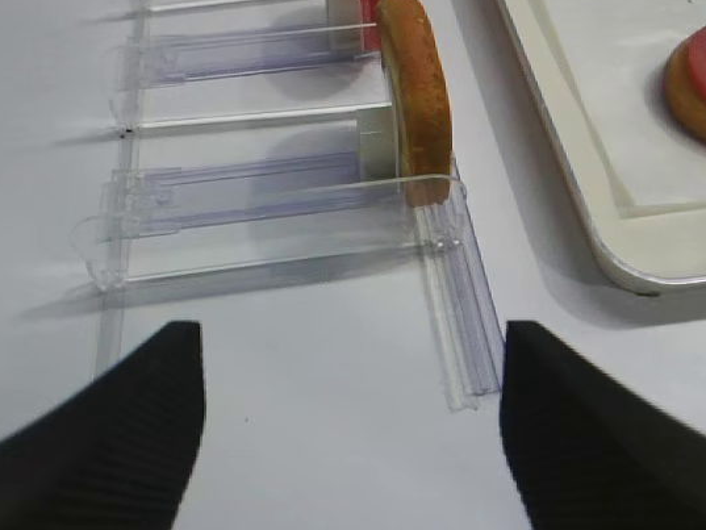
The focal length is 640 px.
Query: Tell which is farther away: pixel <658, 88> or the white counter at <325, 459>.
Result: Pixel <658, 88> is further.
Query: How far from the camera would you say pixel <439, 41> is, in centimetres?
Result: 40.3 cm, roughly.
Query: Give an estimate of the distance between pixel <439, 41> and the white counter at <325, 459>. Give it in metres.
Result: Best guess: 0.265 m.
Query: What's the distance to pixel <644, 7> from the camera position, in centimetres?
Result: Close to 40.6 cm.
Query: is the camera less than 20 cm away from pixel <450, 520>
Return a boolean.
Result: False
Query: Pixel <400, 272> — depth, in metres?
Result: It's roughly 0.318 m from the lens.
